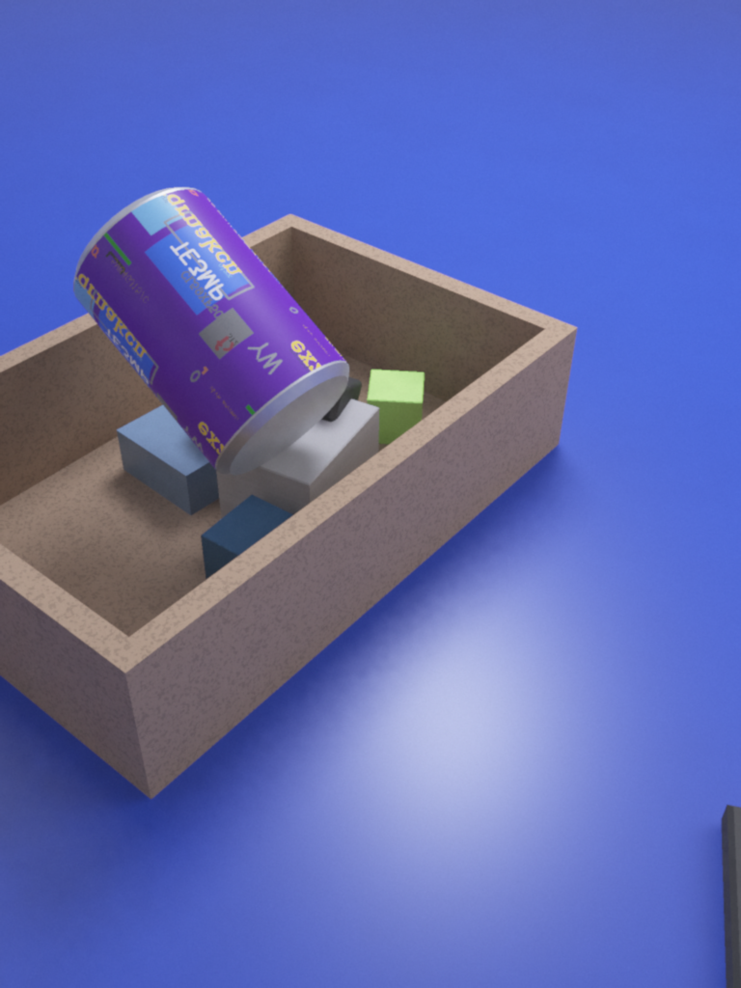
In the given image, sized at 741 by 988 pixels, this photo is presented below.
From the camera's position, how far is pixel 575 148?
3.008ft

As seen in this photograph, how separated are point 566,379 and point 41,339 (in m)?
0.270

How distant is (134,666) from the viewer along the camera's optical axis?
371mm

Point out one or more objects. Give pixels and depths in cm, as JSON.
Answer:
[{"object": "block", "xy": [396, 401], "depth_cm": 56.9}]

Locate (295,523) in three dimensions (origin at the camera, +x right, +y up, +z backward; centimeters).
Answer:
(-3.0, -1.2, -42.9)

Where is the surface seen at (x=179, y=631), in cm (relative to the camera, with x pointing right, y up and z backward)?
(-6.8, -4.9, -38.4)

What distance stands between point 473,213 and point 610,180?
5.20 inches

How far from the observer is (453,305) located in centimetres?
57.9

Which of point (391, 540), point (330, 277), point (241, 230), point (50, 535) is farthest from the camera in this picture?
point (241, 230)

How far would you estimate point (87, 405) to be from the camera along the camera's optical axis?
1.846 feet

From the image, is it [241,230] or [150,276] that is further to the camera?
[241,230]

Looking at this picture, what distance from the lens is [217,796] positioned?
418 millimetres

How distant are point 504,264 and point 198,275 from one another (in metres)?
0.362

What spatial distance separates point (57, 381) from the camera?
0.539 m

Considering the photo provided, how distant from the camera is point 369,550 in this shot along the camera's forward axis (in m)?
0.471

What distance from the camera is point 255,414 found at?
1.418ft

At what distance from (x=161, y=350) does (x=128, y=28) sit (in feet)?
2.798

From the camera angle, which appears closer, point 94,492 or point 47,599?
point 47,599
